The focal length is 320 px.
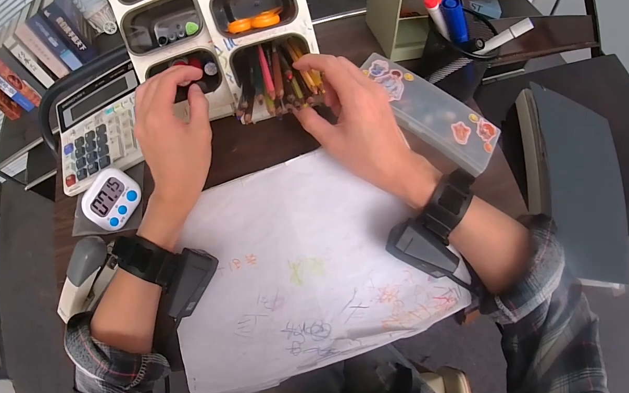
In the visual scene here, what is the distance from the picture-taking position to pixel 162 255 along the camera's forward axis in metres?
0.27

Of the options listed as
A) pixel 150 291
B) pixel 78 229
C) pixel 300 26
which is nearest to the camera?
pixel 150 291

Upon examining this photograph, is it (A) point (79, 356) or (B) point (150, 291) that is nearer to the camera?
(A) point (79, 356)

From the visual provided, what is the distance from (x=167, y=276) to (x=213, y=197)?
3.76 inches

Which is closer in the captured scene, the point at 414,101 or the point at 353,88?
the point at 353,88

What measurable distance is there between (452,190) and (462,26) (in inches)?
6.86

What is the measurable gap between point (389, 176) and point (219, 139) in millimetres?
189

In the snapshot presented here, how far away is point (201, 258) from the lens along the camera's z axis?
0.893 feet

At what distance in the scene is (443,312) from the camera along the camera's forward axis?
0.28 metres

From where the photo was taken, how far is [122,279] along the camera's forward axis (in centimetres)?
24.9

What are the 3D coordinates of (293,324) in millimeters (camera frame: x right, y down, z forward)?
(-17, 119, 280)

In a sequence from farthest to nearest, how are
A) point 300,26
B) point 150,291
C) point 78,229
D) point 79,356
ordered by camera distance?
point 78,229 → point 300,26 → point 150,291 → point 79,356

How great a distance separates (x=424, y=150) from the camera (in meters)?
0.35

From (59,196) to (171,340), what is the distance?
0.26 meters

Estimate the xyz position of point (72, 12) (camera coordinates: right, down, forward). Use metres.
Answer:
(-0.633, -0.518, 0.575)

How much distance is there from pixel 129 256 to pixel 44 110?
30.7 centimetres

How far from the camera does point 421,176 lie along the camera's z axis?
27.3cm

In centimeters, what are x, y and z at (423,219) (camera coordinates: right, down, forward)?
(10.0, 2.0, 27.9)

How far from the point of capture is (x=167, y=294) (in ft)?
0.87

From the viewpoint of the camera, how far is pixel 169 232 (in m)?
0.28

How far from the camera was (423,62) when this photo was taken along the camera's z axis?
0.36 metres

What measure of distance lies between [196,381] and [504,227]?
0.32m

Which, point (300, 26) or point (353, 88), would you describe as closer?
point (353, 88)
